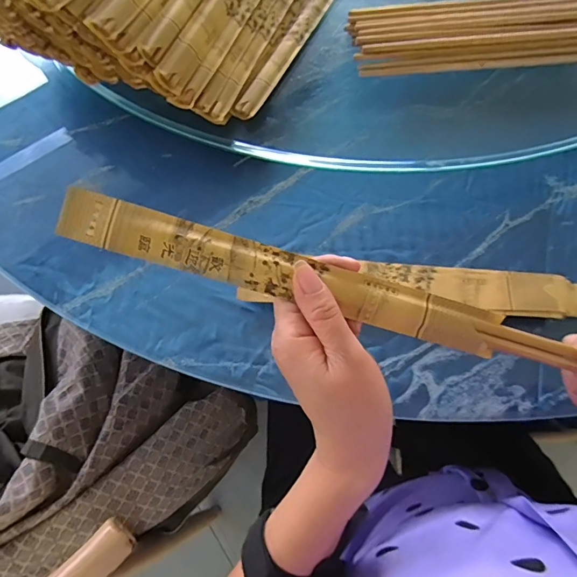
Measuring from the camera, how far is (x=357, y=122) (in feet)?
1.392

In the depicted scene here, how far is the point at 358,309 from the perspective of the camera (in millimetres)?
250

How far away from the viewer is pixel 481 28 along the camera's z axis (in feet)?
1.369

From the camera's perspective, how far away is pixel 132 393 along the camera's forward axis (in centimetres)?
56.0

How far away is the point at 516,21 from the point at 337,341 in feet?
1.290

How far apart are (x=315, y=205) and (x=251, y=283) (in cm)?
18.6

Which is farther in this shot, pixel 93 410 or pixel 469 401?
pixel 93 410

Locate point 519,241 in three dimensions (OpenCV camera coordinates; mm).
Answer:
(209, -43, 385)

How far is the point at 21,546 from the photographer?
46.9 centimetres

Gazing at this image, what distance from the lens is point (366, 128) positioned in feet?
1.403

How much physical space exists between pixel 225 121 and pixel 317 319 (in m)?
0.252

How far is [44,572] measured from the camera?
19.05 inches

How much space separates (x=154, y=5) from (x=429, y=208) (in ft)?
1.015

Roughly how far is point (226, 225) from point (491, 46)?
0.314m

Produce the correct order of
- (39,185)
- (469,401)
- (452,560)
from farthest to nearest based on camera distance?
1. (39,185)
2. (469,401)
3. (452,560)

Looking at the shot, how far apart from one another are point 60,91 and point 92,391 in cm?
35.8

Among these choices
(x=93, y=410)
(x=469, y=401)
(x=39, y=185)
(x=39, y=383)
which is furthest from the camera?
(x=39, y=383)

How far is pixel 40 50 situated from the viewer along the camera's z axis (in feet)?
1.394

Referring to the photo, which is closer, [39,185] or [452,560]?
[452,560]

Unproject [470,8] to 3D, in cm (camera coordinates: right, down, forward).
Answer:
(17.9, -27.4, 41.9)

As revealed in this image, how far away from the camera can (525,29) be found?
41.6 centimetres

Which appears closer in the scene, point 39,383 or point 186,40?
point 186,40

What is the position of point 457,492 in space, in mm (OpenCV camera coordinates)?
(162, 196, 409)
